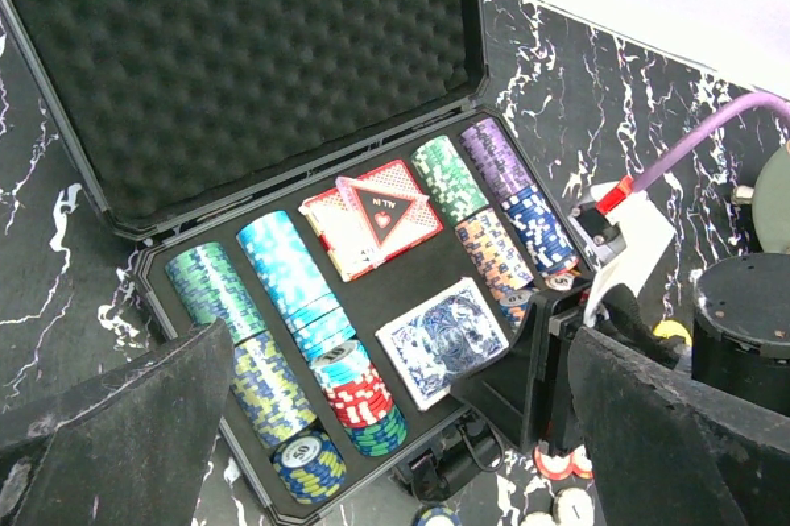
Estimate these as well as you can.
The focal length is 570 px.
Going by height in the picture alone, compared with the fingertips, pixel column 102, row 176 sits higher.
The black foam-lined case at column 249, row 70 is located 31 cm from the end effector's fingertips.
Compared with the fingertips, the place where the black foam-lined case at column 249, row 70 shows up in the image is higher.
